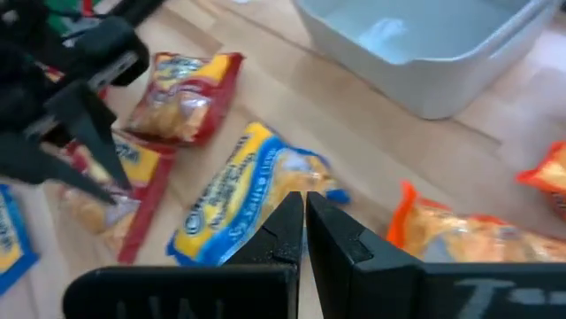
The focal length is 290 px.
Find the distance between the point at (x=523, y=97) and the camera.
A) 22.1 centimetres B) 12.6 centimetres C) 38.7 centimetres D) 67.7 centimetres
A
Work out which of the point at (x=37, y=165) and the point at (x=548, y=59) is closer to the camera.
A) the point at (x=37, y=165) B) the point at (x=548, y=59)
A
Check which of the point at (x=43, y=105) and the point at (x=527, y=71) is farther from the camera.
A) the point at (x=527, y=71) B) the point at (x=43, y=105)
A
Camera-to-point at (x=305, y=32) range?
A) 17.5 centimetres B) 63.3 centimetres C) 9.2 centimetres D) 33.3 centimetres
D
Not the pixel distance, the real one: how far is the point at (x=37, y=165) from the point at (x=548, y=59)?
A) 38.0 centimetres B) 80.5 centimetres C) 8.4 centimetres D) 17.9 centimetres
A
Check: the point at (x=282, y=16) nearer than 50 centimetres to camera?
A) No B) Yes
B
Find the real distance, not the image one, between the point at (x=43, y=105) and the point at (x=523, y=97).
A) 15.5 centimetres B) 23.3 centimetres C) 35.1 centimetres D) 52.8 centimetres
C
